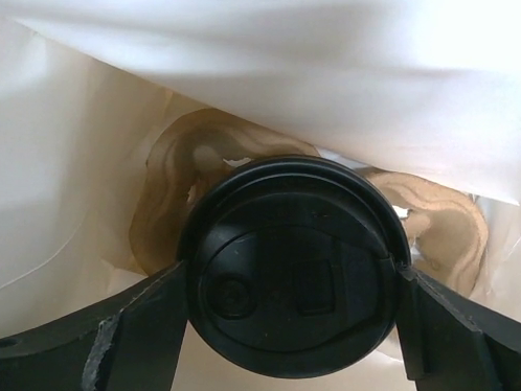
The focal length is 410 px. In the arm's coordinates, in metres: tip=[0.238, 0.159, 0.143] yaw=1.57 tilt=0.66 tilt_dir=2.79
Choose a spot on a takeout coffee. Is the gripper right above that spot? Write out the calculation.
Takeout coffee: at (277, 223)
Where the gripper would land: (292, 276)
Error right in the image ≈ -0.007 m
Error up in the image ≈ 0.023 m
Image right, in the arm's axes = (cos(yaw), sin(yaw)) = (cos(1.57), sin(1.57)) = (0.001, 1.000)
Image up, in the arm's axes = (-sin(yaw), cos(yaw)) = (-1.000, 0.001)
Move = error right × image right + error up × image up = -0.007 × (0.001, 1.000) + 0.023 × (-1.000, 0.001) = (-0.023, -0.007) m
New position = tip + move = (0.238, 0.159) + (-0.023, -0.007) = (0.215, 0.152) m
Distance to move = √((-0.023)² + (-0.007)²) = 0.024 m
Lined up (within 0.02 m)? 0.024 ≥ 0.02, so no
